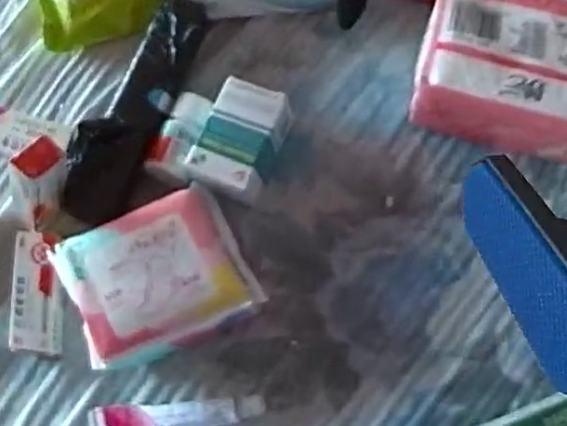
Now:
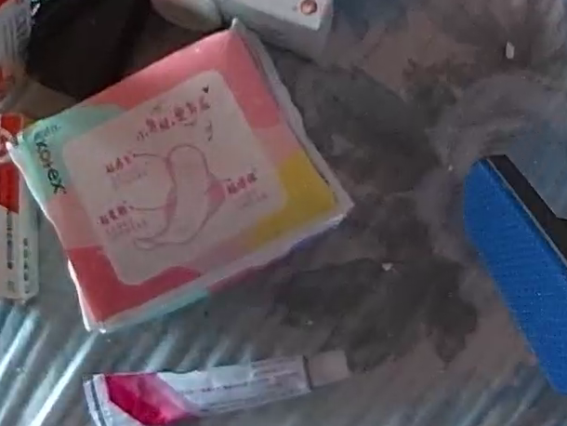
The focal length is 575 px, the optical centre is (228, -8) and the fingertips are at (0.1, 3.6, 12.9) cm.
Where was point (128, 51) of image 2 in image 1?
[127, 198]
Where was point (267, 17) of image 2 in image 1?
[214, 180]
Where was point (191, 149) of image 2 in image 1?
[162, 258]
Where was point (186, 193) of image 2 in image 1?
[157, 283]
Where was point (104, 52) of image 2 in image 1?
[111, 198]
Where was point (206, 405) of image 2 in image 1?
out of view
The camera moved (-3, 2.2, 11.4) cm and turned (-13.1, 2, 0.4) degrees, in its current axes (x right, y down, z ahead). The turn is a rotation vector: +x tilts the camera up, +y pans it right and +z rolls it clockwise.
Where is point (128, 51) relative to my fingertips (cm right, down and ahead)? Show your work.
Same point in image 1: (127, 198)
Lens distortion: too large to triangulate
Estimated depth ≈ 21.1 cm
Right of the camera = (x − centre x) × depth ÷ focal length = (128 − 228) × 21.1 ÷ 575 = -3.7 cm
Down from the camera = (y − centre y) × depth ÷ focal length = (51 − (-8)) × 21.1 ÷ 575 = 2.2 cm
From the fingertips = (right, down, depth) − fingertips = (-3.7, 2.2, 21.1) − (0.1, 3.6, 12.9) = (-3.8, -1.4, 8.2) cm
If I closed now, would that point be between the fingertips? no
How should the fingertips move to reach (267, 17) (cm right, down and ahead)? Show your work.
Same point in image 1: (214, 180)
Lens distortion: small
Corrected for the turn = (214, 180) rotated by (13.1, -2, -0.4) degrees = (196, 43)
Parallax in x = 196 − 267 = -71 px
Pixels from centre = 196 − 228 = -32 px
Depth = (focal length × move right − pixels from centre × move ahead) ÷ parallax = (575 × (-3) − (-32) × 11.4) ÷ (-71) = (-1725 − (-364.8)) ÷ (-71) = -1360.2 ÷ (-71) = 19.2 cm
Right of the camera = (x − centre x) × depth ÷ focal length = (267 − 228) × 19.2 ÷ 575 = 1.3 cm
Down from the camera = (y − centre y) × depth ÷ focal length = (17 − (-8)) × 19.2 ÷ 575 = 0.8 cm
From the fingertips = (right, down, depth) − fingertips = (1.3, 0.8, 19.2) − (0.1, 3.6, 12.9) = (1.2, -2.8, 6.3) cm
If I closed now, would that point be between the fingertips? no
